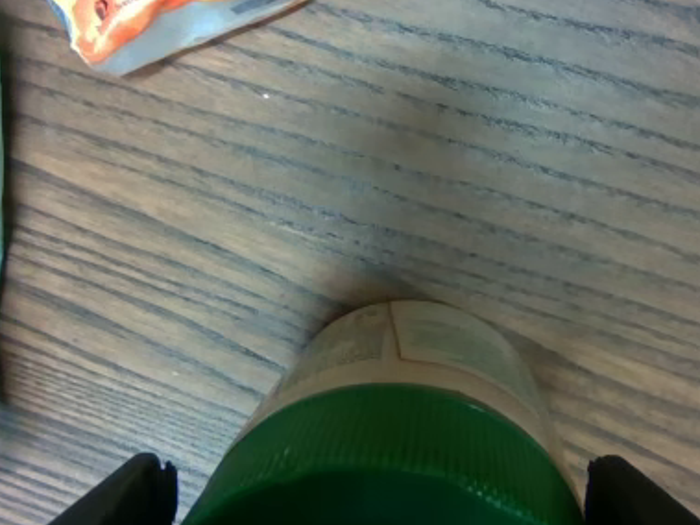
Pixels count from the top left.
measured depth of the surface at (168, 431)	17 cm
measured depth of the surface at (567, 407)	15 cm
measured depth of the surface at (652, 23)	14 cm
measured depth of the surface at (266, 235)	16 cm
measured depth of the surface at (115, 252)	16 cm
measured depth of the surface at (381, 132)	15 cm
